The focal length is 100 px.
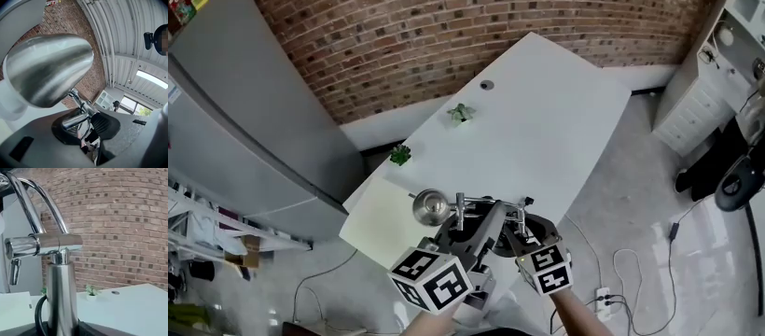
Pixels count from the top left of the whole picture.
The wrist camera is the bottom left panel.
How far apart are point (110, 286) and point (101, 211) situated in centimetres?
75.0

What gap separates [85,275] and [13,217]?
2.914ft

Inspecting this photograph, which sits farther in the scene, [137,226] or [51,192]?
[51,192]

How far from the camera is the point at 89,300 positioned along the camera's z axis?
1.658ft

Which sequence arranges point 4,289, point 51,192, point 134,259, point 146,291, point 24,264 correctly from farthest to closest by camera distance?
1. point 51,192
2. point 134,259
3. point 24,264
4. point 146,291
5. point 4,289

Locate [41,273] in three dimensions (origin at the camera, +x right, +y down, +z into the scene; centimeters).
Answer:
(-51.6, 25.5, 109.7)

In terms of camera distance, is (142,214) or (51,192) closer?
(142,214)

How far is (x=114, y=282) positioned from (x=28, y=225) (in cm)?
102.5

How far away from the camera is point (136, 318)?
38.5 centimetres

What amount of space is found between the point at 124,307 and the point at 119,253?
1.836 ft

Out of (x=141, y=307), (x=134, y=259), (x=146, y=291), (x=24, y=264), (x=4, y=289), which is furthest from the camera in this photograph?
(x=134, y=259)

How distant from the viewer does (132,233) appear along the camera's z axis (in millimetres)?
916

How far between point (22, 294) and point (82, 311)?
12.74 inches

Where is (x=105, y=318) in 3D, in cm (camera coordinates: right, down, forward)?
(10.9, 28.8, 37.7)

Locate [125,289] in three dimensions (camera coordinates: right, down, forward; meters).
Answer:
(0.336, 0.276, 0.723)

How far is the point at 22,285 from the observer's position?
777mm

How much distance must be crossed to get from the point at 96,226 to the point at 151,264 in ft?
2.093

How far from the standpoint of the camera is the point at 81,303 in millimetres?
482

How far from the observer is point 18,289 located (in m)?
0.723

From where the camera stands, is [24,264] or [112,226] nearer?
[24,264]

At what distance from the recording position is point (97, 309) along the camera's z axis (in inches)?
17.19

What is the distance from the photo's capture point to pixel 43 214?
1.115 meters

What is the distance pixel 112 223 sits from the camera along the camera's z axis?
954 mm
